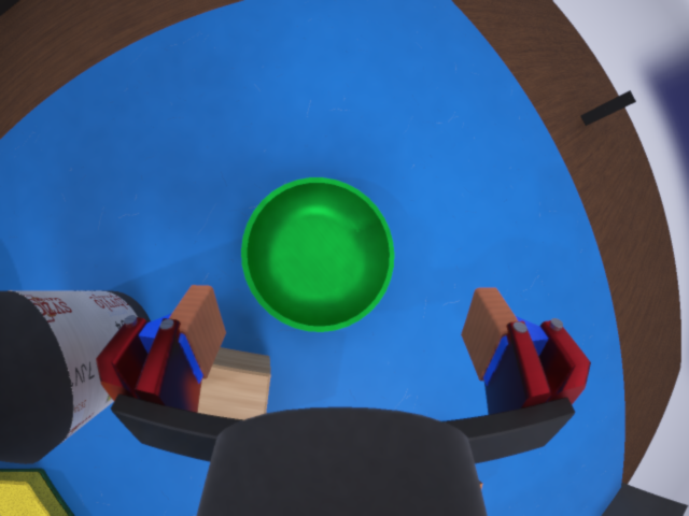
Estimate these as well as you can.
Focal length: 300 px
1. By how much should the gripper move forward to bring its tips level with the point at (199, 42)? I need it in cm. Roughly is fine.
14 centimeters
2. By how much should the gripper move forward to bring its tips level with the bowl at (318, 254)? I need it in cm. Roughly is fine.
7 centimeters
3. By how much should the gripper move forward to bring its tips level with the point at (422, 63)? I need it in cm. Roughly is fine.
19 centimeters
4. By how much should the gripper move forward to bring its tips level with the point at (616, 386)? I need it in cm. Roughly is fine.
6 centimeters
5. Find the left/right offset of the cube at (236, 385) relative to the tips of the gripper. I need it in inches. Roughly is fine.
2 inches left
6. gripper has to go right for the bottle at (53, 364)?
No
